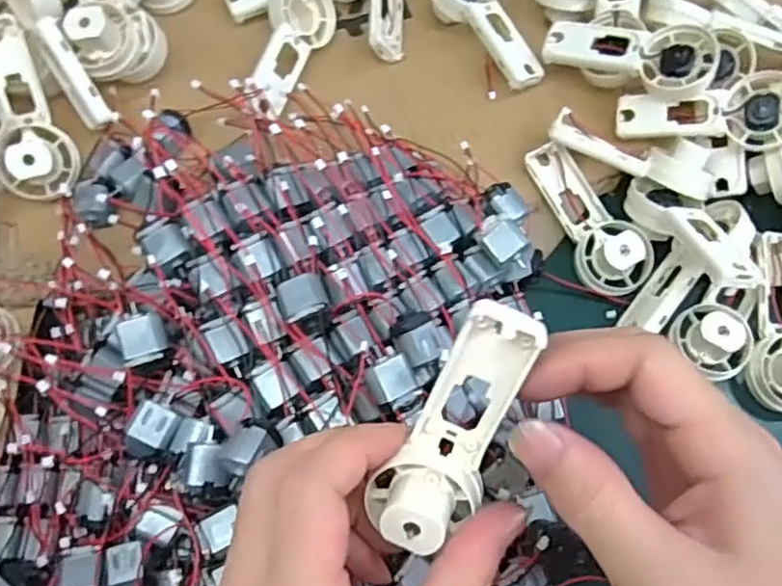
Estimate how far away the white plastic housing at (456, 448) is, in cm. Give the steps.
Endpoints: (532, 316), (393, 547)
True span: about 8.7 cm
Apparent span = sqrt((532 - 393)^2 + (547 - 316)^2) = 270 px
Focal length: about 680 px
Distance from the camera = focal length * true span / apparent span = 680 * 8.7 / 270 = 21.9 cm
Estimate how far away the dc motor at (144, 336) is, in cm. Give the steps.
Endpoints: (136, 311), (136, 367)
True span: about 2.3 cm
Apparent span = 367 - 311 = 56 px
Distance from the camera = focal length * true span / apparent span = 680 * 2.3 / 56 = 27.9 cm
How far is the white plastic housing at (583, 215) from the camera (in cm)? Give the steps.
Endpoints: (524, 158), (641, 286)
True span: about 9.7 cm
Apparent span = sqrt((641 - 524)^2 + (286 - 158)^2) = 173 px
Distance from the camera = focal length * true span / apparent span = 680 * 9.7 / 173 = 38.1 cm
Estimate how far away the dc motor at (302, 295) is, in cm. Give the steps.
Endpoints: (279, 307), (324, 287)
True span: about 2.1 cm
Apparent span = sqrt((324 - 279)^2 + (307 - 287)^2) = 49 px
Distance from the camera = focal length * true span / apparent span = 680 * 2.1 / 49 = 29.1 cm
